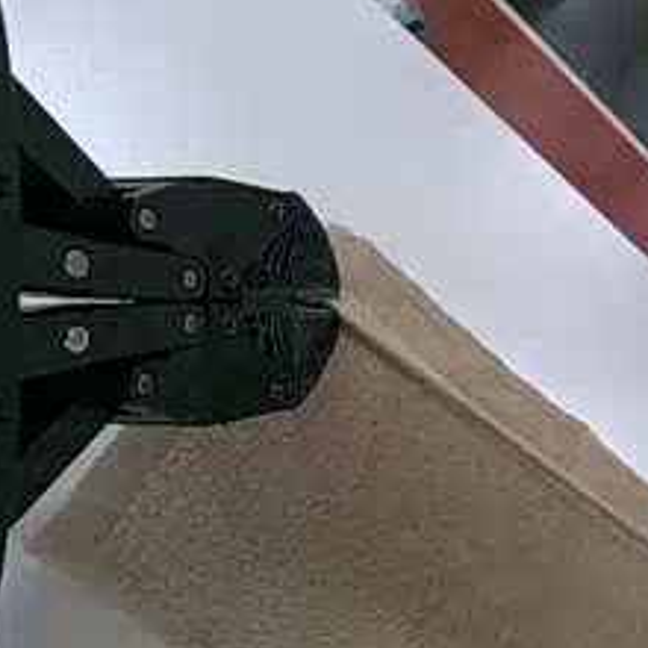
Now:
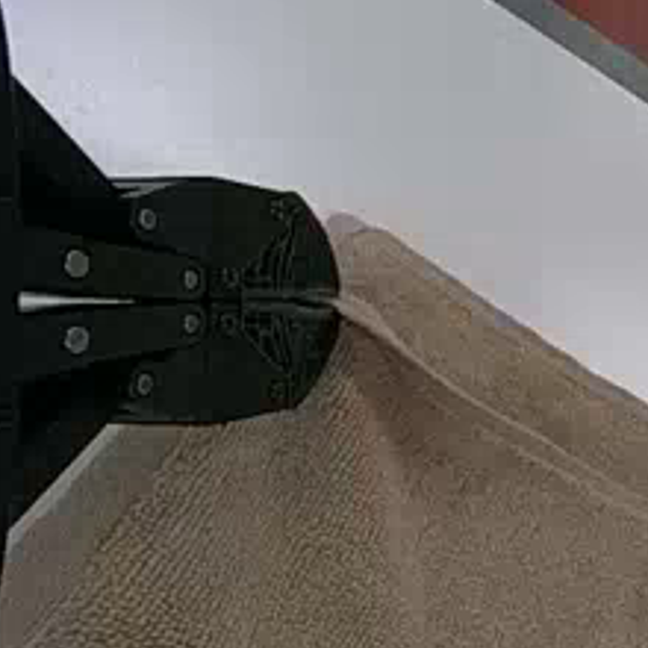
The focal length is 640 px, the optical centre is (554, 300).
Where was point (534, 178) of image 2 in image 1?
[472, 204]
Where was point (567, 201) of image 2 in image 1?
[495, 226]
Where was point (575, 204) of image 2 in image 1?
[501, 230]
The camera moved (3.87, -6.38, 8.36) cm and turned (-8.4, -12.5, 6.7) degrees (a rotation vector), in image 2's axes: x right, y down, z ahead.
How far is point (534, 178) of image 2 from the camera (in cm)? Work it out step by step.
Match in image 1: (472, 204)
Lens distortion: small
Without the rotation = (472, 204) rotated by (8.4, 12.5, -6.7) degrees = (595, 108)
Shift in y = 108 - 178 = -70 px
Pixels from centre = 108 - 300 = -192 px
Depth = (focal length · move down - pixels from centre · move ahead) / shift = (640 · (-6.38) - (-192) · 8.36) / (-70) = (-4083.2 - (-1605.12)) / (-70) = -2478.08 / (-70) = 35.4 cm
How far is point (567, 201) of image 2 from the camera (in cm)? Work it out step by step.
Match in image 1: (495, 226)
Lens distortion: small
Without the rotation = (495, 226) rotated by (8.4, 12.5, -6.7) degrees = (621, 128)
Shift in y = 128 - 201 = -73 px
Pixels from centre = 128 - 300 = -172 px
Depth = (focal length · move down - pixels from centre · move ahead) / shift = (640 · (-6.38) - (-172) · 8.36) / (-73) = (-4083.2 - (-1437.92)) / (-73) = -2645.28 / (-73) = 36.2 cm
